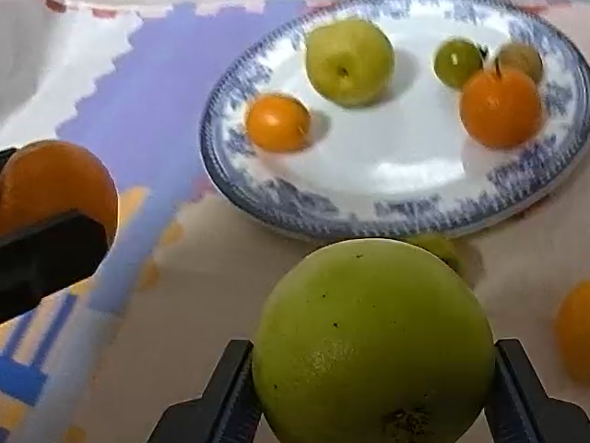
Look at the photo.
[request] How wide does the hand have to open to take the green apple at (347, 57)? (in mm)
[reply] 48 mm
[request] What's the range from the camera to the green apple at (347, 57)? (in mm)
[reply] 292 mm
